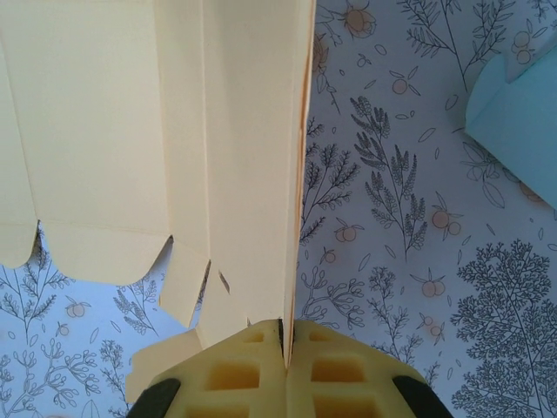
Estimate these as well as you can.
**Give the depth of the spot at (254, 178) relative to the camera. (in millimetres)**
It's roughly 126 millimetres from the lens.

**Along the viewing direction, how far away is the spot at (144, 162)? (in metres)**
Approximately 0.213 metres.

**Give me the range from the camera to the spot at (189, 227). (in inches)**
Looks like 8.2 inches.

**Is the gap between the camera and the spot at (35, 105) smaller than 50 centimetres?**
yes

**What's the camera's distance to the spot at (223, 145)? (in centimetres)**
Around 15.5 centimetres.

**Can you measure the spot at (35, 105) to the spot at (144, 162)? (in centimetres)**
7.5 centimetres

